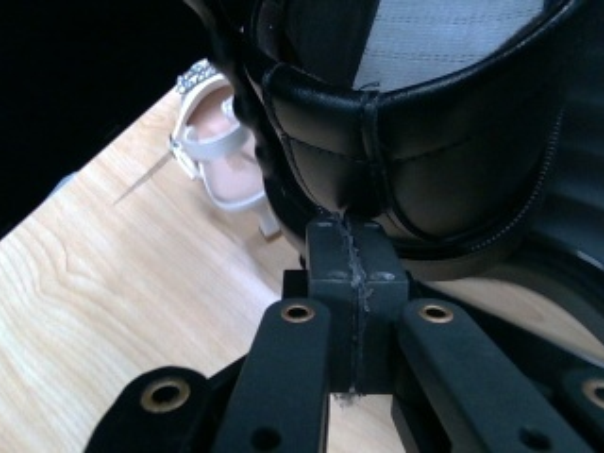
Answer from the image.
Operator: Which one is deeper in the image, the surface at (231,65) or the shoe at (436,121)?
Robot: the surface at (231,65)
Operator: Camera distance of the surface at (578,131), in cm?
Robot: 15.7 centimetres
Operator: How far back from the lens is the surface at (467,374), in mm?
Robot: 57 millimetres
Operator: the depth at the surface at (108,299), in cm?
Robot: 31.9 centimetres
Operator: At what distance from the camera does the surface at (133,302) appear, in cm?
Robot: 31.2 centimetres
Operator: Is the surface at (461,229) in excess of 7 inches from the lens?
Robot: no
